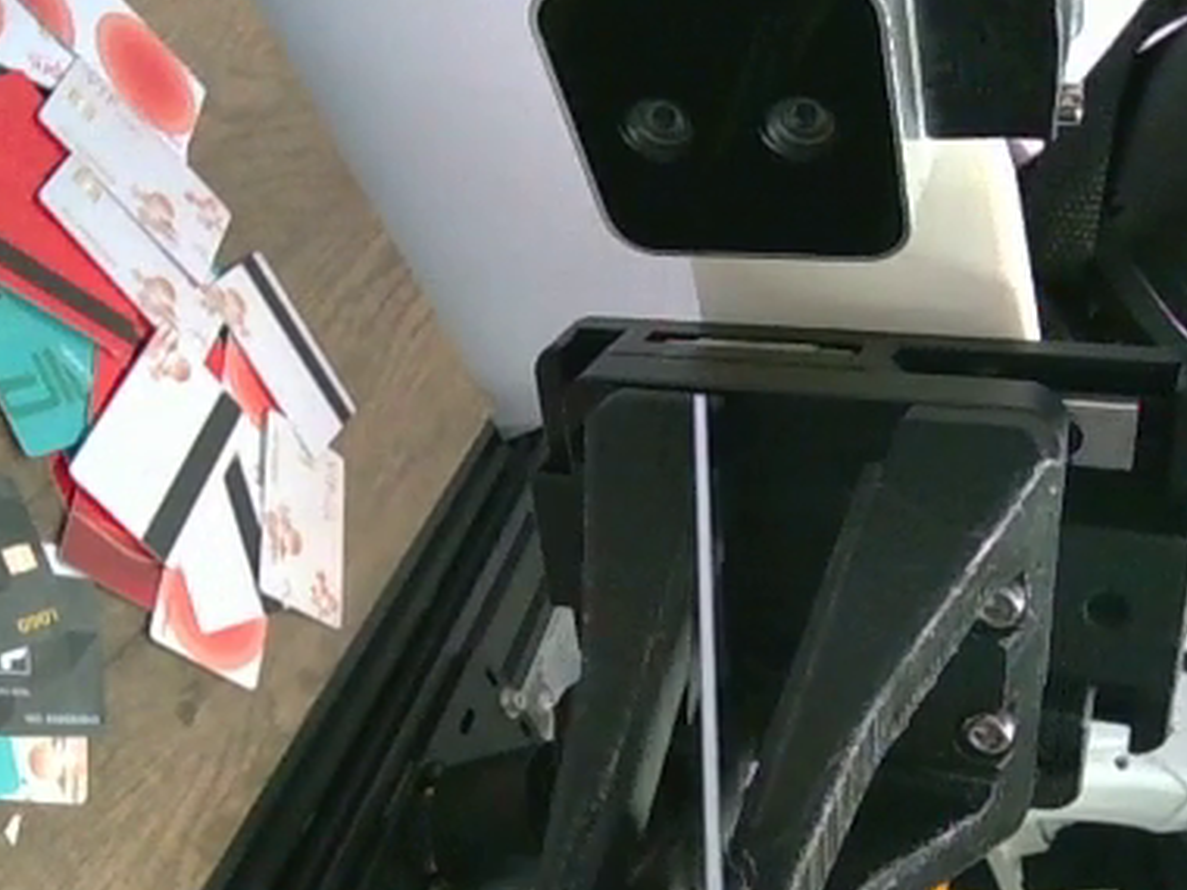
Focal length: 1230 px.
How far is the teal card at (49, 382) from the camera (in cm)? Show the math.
Actual span ≈ 5.2 cm
Edges: (7, 298), (77, 437)
Span in pixels = √((77 - 7)² + (437 - 298)²) = 156 px
Distance = focal length × actual span / span in pixels = 1230 × 5.2 / 156 = 41.0 cm
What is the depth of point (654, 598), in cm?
14.5
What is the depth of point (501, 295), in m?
0.741
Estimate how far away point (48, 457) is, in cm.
41.5
